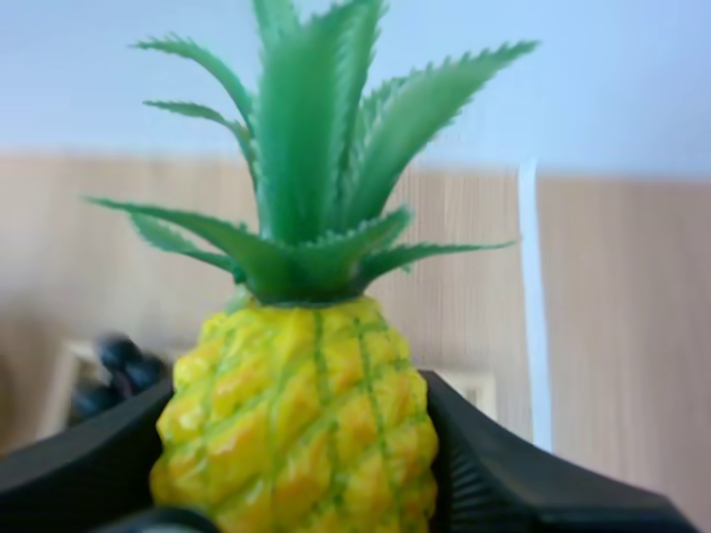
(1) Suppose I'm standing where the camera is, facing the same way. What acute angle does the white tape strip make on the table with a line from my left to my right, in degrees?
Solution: 87 degrees
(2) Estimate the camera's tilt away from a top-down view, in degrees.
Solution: 17 degrees
